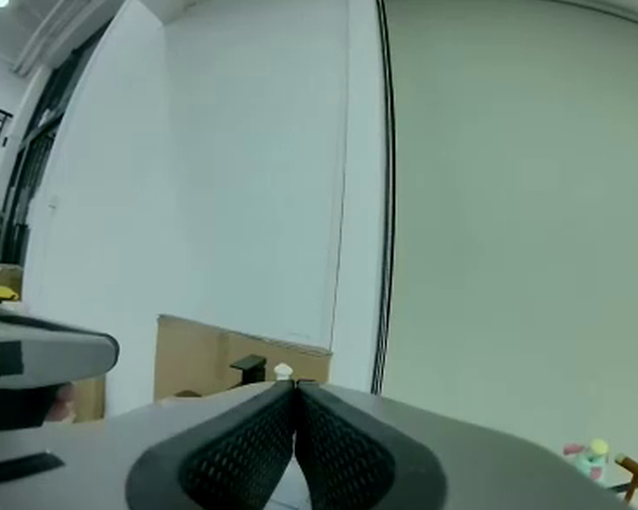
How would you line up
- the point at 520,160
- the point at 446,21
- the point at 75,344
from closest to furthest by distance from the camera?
the point at 75,344
the point at 520,160
the point at 446,21

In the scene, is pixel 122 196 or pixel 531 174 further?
pixel 122 196

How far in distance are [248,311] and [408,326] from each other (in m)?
0.48

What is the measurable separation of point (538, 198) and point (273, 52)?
1106 millimetres

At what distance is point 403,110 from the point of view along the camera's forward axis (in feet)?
2.87

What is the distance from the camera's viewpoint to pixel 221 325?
74.0 cm

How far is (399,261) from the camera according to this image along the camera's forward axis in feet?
2.64

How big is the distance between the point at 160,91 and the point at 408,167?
1.26m

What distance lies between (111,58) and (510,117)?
2.72m

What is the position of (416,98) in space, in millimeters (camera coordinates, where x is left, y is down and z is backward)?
(-375, -584, -867)

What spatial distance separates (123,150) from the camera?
1073mm

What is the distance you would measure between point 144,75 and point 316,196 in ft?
4.68

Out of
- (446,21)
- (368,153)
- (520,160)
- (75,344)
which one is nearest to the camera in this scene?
(75,344)

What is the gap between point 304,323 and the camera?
2.207 ft

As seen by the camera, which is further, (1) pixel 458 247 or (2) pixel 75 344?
(1) pixel 458 247

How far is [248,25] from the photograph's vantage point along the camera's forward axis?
0.97 metres

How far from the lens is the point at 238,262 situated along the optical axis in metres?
0.76

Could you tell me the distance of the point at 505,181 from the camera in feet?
2.43

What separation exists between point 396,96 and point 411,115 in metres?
0.11

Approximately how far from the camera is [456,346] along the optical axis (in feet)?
2.35

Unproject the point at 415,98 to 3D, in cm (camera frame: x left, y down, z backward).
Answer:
(-36.9, -58.5, -86.9)

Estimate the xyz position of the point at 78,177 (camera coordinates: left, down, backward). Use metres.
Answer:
(1.467, -0.470, -1.198)
